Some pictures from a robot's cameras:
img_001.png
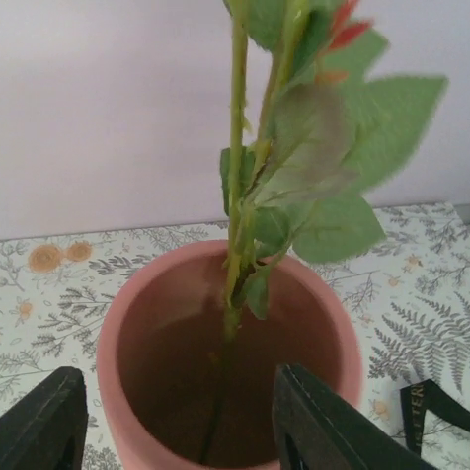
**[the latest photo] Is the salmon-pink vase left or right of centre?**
Left

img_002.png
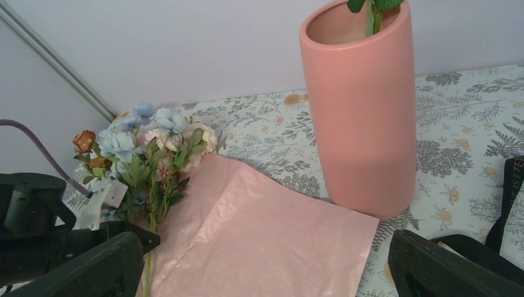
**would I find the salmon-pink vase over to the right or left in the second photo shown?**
Right

